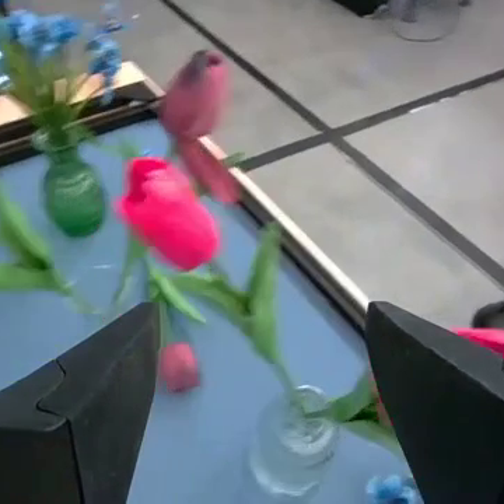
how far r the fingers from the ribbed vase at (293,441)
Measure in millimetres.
240 mm.
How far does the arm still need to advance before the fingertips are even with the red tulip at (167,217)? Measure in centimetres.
5.6 cm.
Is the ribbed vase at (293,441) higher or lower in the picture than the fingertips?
Lower.
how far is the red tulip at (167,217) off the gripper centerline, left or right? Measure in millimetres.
Left 33 mm.
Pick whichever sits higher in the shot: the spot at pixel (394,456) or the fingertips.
The fingertips.
